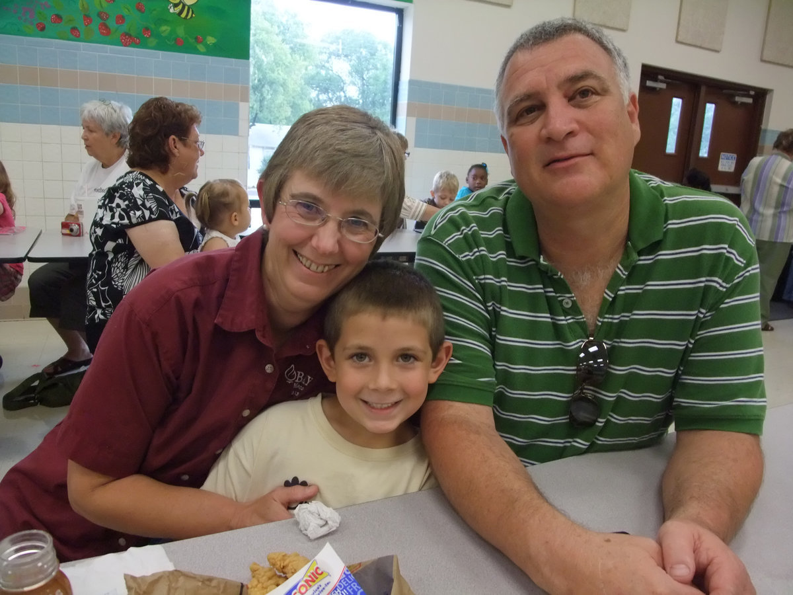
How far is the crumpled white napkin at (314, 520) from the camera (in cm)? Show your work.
Edge pixels: (299, 528), (337, 511)
Actual span ≈ 6.6 cm
Span in pixels = sqrt((337 - 299)^2 + (528 - 511)^2) = 42 px
Focal length ≈ 580 px
Depth = focal length * actual span / span in pixels = 580 * 6.6 / 42 = 91.1 cm
